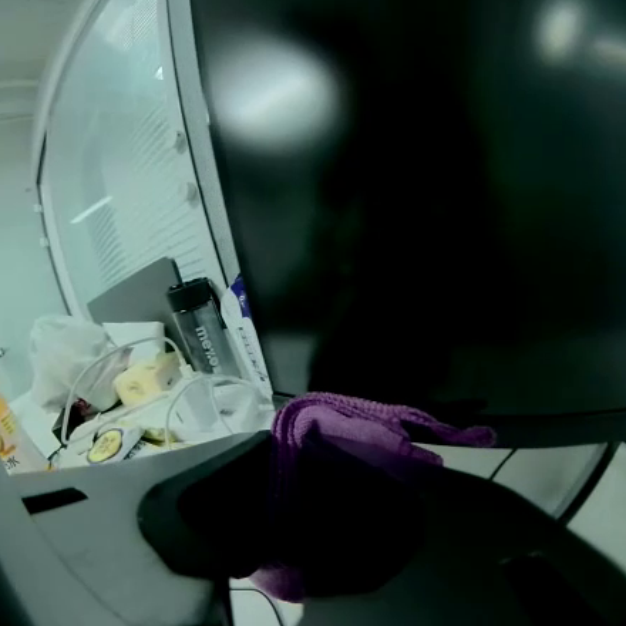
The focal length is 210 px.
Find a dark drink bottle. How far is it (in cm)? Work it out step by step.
Location: (202, 329)
Edges: (186, 282), (216, 373)
Apparent size = √((216 − 186)² + (373 − 282)²) = 96 px
Physical size ≈ 15.0 cm
Depth = focal length × physical size ÷ apparent size = 210 × 15.0 ÷ 96 = 32.8 cm
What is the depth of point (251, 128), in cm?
7.6
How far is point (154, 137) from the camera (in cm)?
28.4
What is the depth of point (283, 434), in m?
0.105
